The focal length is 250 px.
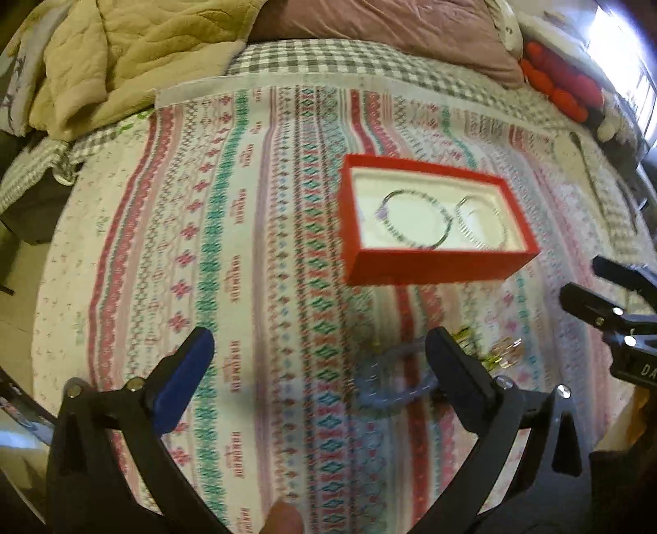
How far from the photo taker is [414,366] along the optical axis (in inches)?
6.80

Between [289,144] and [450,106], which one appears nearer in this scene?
[289,144]

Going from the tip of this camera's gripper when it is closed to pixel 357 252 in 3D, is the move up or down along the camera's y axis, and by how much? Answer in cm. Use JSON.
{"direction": "up", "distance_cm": 3.9}

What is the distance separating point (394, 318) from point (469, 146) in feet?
0.929

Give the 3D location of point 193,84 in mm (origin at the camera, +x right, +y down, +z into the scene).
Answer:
(-180, -253, 268)

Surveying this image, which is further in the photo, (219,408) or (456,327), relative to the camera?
(456,327)

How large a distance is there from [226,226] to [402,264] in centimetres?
15.1

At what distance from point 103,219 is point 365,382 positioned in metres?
0.342

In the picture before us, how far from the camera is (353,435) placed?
14.6 centimetres

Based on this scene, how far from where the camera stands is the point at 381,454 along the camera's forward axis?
0.458ft

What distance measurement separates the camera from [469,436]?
0.143 metres

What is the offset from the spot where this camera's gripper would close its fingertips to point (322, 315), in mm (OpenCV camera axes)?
(4, 7, 55)

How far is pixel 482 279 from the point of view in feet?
0.665

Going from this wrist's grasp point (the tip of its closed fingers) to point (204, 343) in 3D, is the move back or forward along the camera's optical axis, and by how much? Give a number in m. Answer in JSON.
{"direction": "back", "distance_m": 0.035}

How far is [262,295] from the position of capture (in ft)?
0.621

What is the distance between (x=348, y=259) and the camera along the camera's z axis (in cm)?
18.4

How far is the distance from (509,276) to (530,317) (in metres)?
0.052

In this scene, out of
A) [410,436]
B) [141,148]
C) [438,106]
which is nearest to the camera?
[410,436]

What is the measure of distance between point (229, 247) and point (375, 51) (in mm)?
455

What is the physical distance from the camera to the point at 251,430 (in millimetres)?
144

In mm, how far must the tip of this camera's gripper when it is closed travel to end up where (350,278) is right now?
62

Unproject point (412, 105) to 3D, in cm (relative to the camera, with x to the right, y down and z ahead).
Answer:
(14.0, -22.8, 30.7)

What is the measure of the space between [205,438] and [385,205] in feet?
0.751

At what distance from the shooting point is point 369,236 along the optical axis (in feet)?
0.593

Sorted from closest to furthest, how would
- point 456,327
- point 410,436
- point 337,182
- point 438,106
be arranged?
1. point 410,436
2. point 456,327
3. point 337,182
4. point 438,106

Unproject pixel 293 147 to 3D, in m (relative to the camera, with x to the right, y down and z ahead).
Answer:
(-0.027, -0.123, 0.259)
